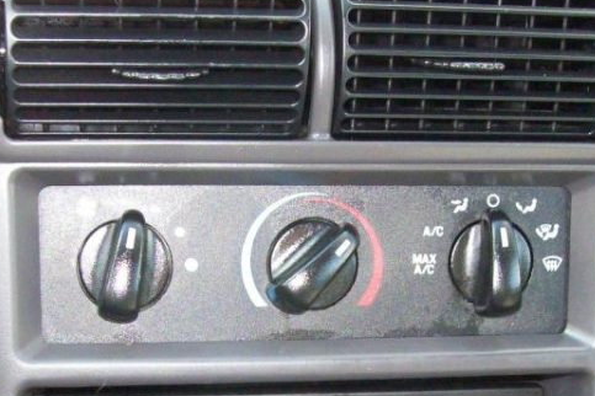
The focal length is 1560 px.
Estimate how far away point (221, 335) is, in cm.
58.9
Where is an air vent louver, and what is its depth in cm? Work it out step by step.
Location: (155, 65)
Opposite edges: (5, 65), (308, 63)
Apparent size = √((308 − 5)² + (65 − 63)²) = 303 px
Physical size ≈ 10.6 cm
Distance = focal length × physical size ÷ apparent size = 1560 × 10.6 ÷ 303 = 54.6 cm
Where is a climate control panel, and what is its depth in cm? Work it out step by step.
Location: (301, 262)
Opposite edges: (38, 266), (567, 258)
Apparent size = √((567 − 38)² + (266 − 258)²) = 529 px
Physical size ≈ 19.9 cm
Distance = focal length × physical size ÷ apparent size = 1560 × 19.9 ÷ 529 = 58.7 cm
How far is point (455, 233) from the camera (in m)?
0.602
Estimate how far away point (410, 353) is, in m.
0.596
